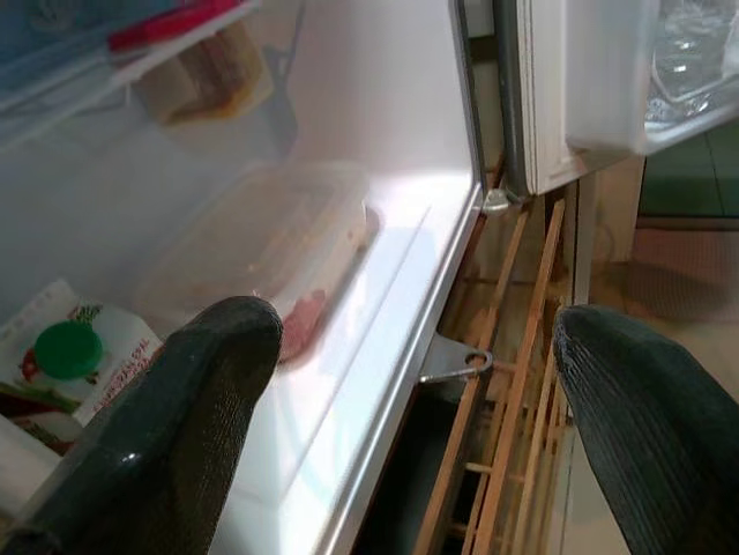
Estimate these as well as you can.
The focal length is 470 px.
Pixel column 40, row 330 to pixel column 455, row 21, how far (centimetres)? A rough figure will do. Say it as you would aloud.
Answer:
thirty-four centimetres
Pixel column 176, row 101 to pixel column 431, row 246, how far (centimetres)? A rough figure will do. Say it as you would aloud.
Answer:
twenty-two centimetres
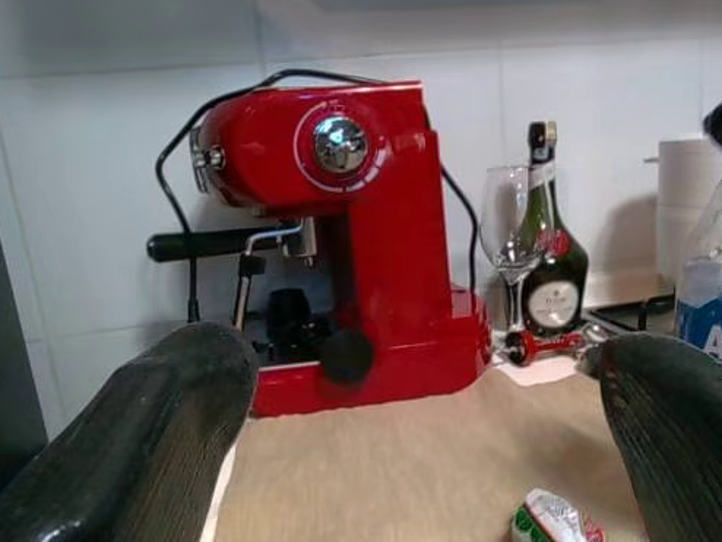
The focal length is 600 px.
Pixel column 50, row 333 to pixel column 488, row 282, how far (centimetres)? A rough figure will do. Say it as you would aloud.
Answer:
fifty-one centimetres
Pixel column 431, row 380 to pixel column 702, row 53, how far (centimetres)? A rough figure will do. Say it as you would aloud.
Answer:
sixty-two centimetres
